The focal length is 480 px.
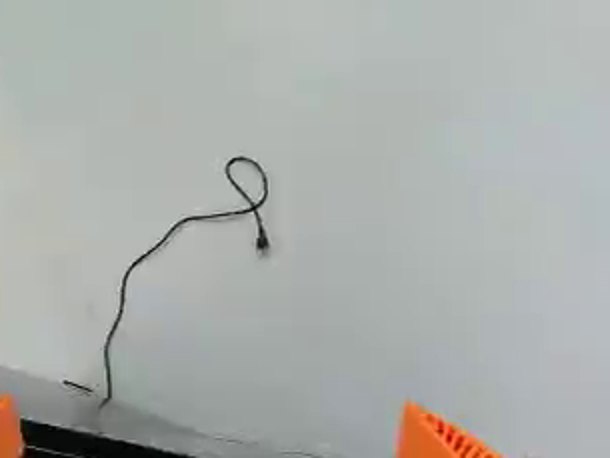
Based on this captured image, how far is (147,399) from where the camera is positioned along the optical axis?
100.4 cm

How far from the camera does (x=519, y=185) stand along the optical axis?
45.03 inches

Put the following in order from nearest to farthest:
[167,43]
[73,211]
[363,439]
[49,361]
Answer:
1. [363,439]
2. [49,361]
3. [73,211]
4. [167,43]

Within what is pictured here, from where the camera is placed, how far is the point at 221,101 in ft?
4.484

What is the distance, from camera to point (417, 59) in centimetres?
133.4

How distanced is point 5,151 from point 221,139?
0.718 meters

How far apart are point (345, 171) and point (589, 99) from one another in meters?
0.530

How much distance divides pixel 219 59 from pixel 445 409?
109.7cm

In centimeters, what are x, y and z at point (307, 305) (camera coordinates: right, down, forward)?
(0.1, 17.1, 107.1)

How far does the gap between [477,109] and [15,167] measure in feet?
4.178

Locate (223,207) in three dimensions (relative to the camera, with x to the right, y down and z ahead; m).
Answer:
(-0.211, -0.053, 1.212)

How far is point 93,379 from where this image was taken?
104.7 centimetres

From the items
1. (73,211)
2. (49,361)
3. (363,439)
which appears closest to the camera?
(363,439)

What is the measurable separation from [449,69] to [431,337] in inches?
26.34

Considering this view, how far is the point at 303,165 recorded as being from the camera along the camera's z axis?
4.056 ft

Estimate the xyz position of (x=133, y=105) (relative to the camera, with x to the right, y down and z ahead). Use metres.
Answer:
(-0.510, -0.363, 1.412)

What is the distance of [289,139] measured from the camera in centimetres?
127.7

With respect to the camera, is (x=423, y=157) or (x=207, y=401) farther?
(x=423, y=157)

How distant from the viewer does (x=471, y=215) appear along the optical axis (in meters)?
1.125

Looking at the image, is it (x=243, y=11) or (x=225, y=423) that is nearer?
(x=225, y=423)

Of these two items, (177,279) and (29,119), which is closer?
(177,279)

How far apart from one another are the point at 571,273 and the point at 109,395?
3.332 ft

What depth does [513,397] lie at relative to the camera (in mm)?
941
